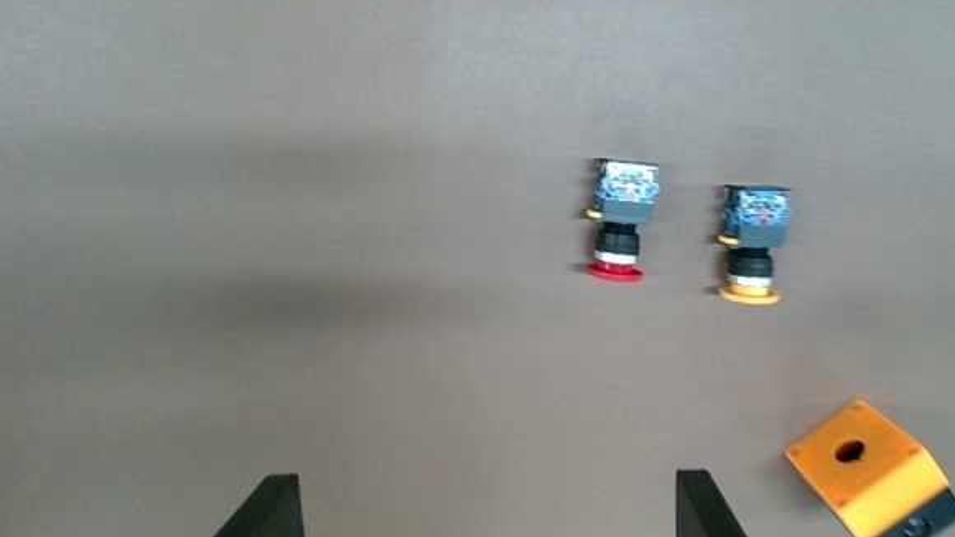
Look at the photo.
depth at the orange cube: 42.9 centimetres
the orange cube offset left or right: right 24.3 centimetres
